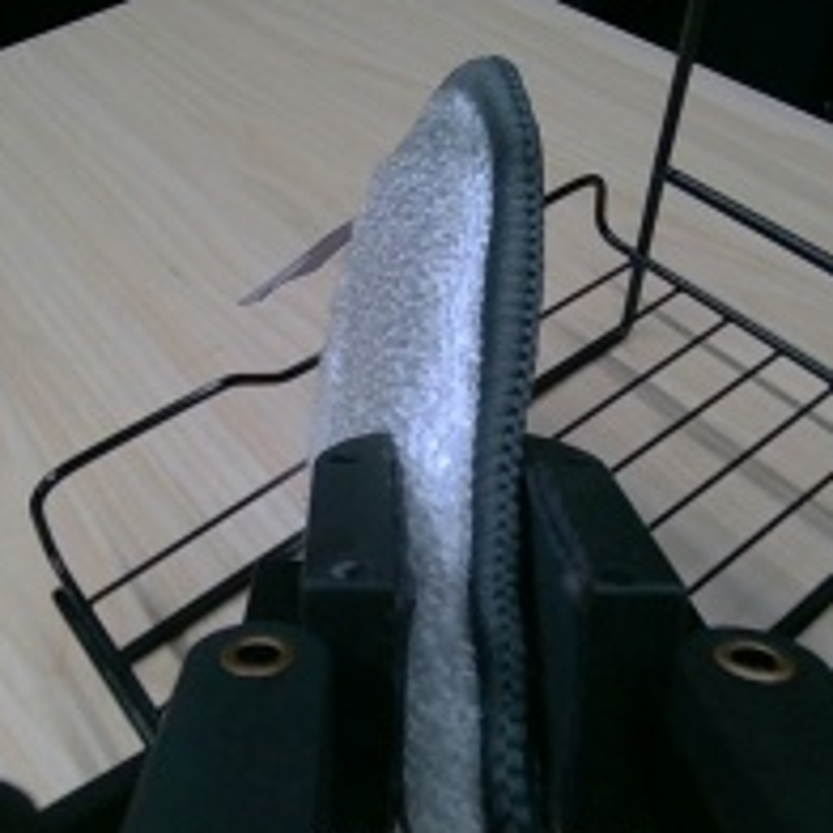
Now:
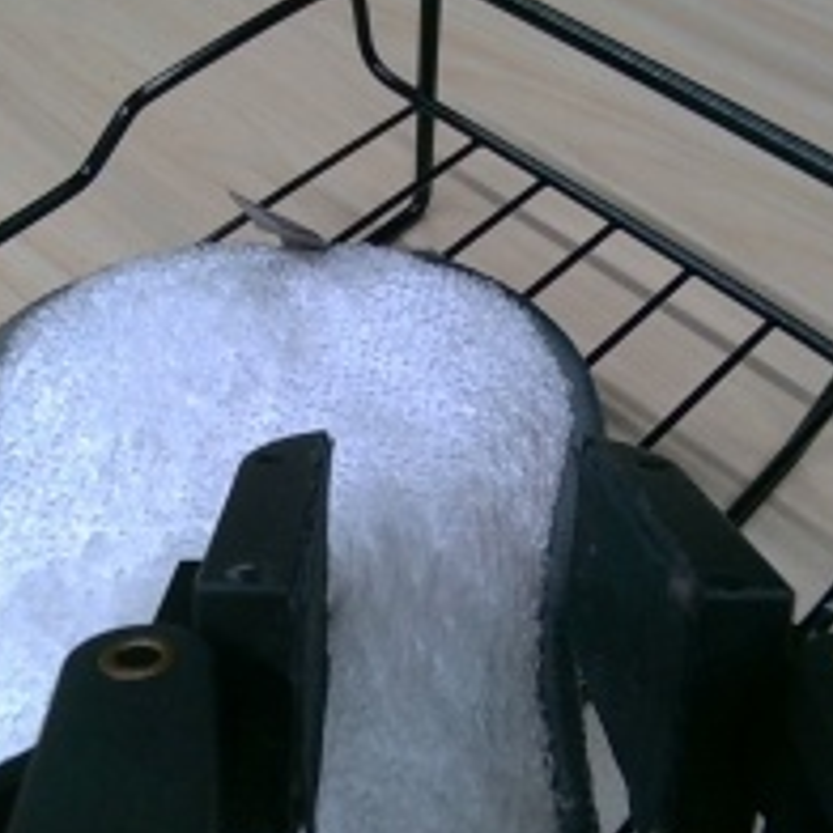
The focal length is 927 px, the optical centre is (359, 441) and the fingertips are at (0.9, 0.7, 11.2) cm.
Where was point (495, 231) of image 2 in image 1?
[685, 357]
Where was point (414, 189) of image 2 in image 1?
[623, 322]
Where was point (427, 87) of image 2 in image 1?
[642, 248]
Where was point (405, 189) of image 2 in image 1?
[619, 323]
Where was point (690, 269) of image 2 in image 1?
out of view
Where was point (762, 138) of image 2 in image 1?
out of view
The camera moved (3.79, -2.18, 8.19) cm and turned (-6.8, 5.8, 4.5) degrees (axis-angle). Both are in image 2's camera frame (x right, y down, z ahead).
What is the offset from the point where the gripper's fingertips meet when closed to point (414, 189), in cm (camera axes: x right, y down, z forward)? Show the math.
Match in image 1: (623, 322)
Lens distortion: small
Without the rotation = (623, 322) rotated by (6.8, -5.8, -4.5) degrees = (515, 195)
Disparity in x = 515 - 414 = 101 px
Pixels from centre = 515 - 359 = 156 px
Depth = (focal length * move right - pixels from centre * move ahead) / disparity = (927 * 3.79 - 156 * 8.19) / 101 = (3513.33 - 1277.64) / 101 = 2235.69 / 101 = 22.1 cm
Right of the camera = (x - centre x) * depth / focal length = (414 - 359) * 22.1 / 927 = 1.3 cm
Down from the camera = (y - centre y) * depth / focal length = (189 - 441) * 22.1 / 927 = -6.0 cm
From the fingertips = (right, down, depth) - fingertips = (1.3, -6.0, 22.1) - (0.9, 0.7, 11.2) = (0.4, -6.7, 10.9) cm
Is that point where the fingertips would close? no
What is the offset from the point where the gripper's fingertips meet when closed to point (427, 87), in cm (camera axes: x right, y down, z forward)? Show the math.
Match in image 1: (642, 248)
Lens distortion: small
Without the rotation = (642, 248) rotated by (6.8, -5.8, -4.5) degrees = (529, 118)
Disparity in x = 529 - 427 = 102 px
Pixels from centre = 529 - 359 = 170 px
Depth = (focal length * move right - pixels from centre * move ahead) / disparity = (927 * 3.79 - 170 * 8.19) / 102 = (3513.33 - 1392.3) / 102 = 2121.03 / 102 = 20.8 cm
Right of the camera = (x - centre x) * depth / focal length = (427 - 359) * 20.8 / 927 = 1.5 cm
Down from the camera = (y - centre y) * depth / focal length = (87 - 441) * 20.8 / 927 = -7.9 cm
From the fingertips = (right, down, depth) - fingertips = (1.5, -7.9, 20.8) - (0.9, 0.7, 11.2) = (0.6, -8.6, 9.6) cm
Is that point where the fingertips would close? no
